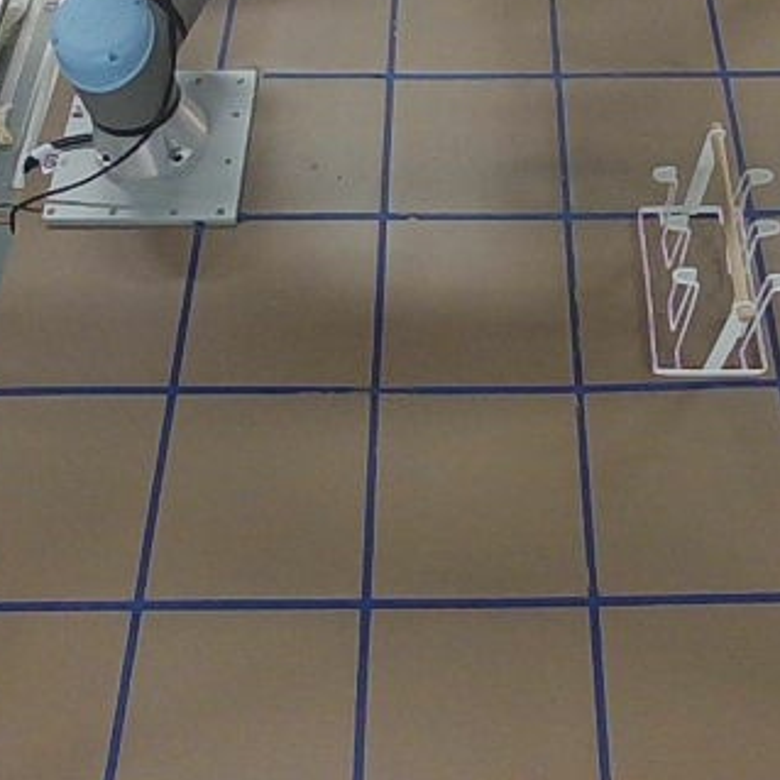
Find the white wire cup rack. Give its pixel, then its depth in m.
(705, 301), 1.114 m
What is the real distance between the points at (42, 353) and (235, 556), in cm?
35.3
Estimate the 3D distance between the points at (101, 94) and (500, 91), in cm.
53.0
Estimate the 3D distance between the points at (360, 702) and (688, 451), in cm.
44.0
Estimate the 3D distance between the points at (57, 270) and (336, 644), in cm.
58.7
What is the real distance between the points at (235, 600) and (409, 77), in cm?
73.2
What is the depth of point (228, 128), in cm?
124.2
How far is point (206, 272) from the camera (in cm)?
114.4
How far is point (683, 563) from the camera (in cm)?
96.3
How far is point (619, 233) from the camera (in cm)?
116.5
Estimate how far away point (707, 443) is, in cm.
102.8
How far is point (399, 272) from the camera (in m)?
1.146
